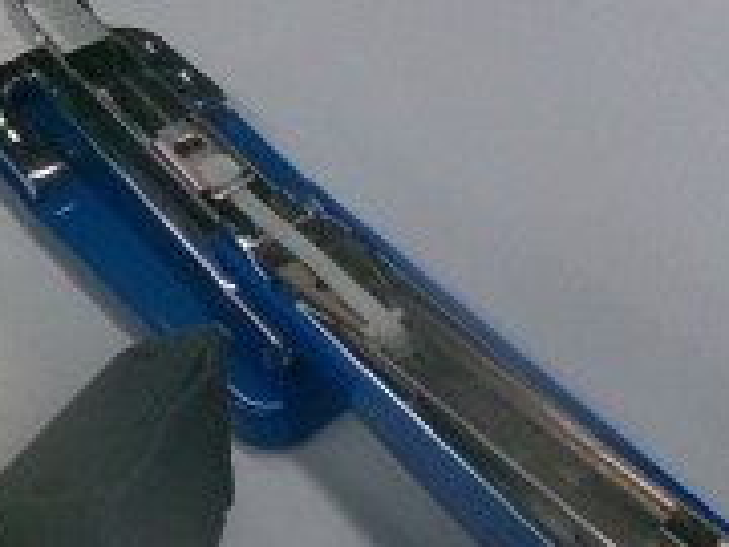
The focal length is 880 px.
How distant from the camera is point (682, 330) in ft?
0.626

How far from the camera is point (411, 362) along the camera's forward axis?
0.480 ft

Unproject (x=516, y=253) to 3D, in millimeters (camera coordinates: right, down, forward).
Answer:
(37, -5, 208)

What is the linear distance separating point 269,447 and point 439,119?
111mm

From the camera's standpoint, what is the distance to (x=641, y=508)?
0.396ft

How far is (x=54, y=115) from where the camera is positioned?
21.6 centimetres

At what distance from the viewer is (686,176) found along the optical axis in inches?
8.89

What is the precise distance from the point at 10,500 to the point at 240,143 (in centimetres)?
15.7

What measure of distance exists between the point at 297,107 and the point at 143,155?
0.065 meters

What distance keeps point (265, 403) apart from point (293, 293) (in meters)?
0.024

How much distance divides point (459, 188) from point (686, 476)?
9.3 cm

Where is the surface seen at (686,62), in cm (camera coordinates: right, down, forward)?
(9.7, -6.3, 26.1)

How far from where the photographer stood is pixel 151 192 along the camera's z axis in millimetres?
192

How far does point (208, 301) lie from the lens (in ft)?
0.599

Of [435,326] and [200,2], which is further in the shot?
[200,2]

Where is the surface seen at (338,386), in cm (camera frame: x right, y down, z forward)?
(-0.4, 2.0, 15.6)

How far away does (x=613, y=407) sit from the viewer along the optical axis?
177 millimetres

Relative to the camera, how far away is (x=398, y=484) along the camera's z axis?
0.167m

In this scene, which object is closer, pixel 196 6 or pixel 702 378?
pixel 702 378

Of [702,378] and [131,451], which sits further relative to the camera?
[702,378]

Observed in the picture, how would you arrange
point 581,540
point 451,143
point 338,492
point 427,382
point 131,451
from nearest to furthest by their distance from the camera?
point 131,451
point 581,540
point 427,382
point 338,492
point 451,143

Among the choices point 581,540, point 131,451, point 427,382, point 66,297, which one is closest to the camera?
point 131,451
